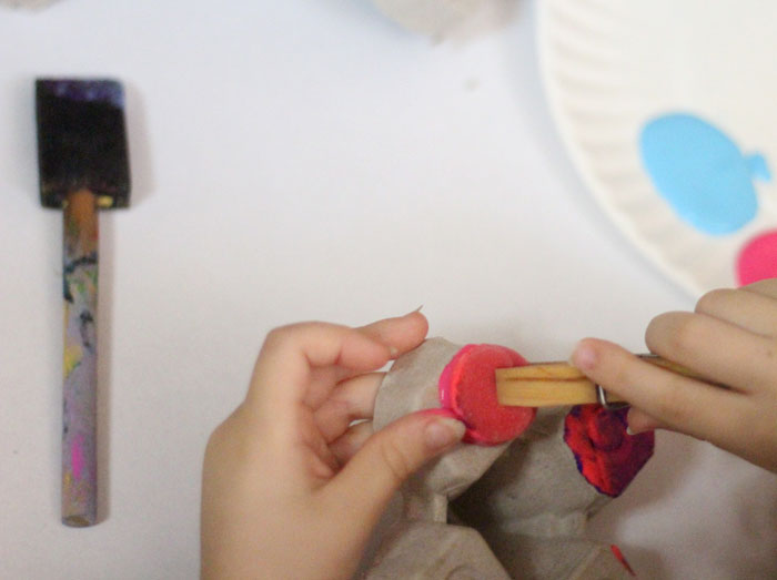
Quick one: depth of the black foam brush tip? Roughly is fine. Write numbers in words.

three hundred sixty-nine millimetres

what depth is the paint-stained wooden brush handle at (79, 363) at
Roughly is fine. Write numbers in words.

three hundred fifty-one millimetres

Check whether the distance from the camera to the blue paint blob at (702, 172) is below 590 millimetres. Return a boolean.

true

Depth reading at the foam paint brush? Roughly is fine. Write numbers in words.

three hundred sixty-seven millimetres

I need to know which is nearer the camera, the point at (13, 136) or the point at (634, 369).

the point at (634, 369)

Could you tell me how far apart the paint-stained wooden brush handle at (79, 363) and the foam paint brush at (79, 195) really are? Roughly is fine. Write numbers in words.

fifty-five millimetres

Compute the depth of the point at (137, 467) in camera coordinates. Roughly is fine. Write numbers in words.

three hundred fifty-five millimetres

